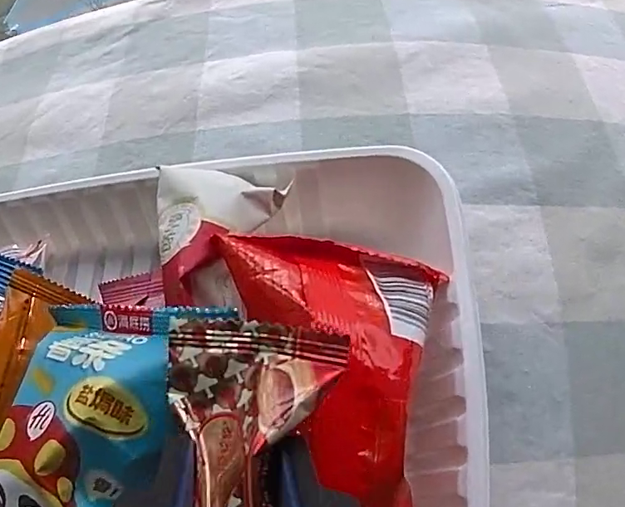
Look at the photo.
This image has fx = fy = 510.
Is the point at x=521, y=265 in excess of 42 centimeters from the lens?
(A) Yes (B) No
B
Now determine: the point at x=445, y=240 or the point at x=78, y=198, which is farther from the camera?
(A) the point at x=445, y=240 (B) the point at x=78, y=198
B
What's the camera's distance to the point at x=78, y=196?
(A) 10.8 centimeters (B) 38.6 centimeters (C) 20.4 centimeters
C
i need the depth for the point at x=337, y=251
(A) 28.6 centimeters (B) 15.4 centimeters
B
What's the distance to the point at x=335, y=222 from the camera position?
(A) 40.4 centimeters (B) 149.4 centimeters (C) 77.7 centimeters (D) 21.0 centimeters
D
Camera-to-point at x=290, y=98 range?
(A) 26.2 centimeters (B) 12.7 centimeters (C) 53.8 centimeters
A
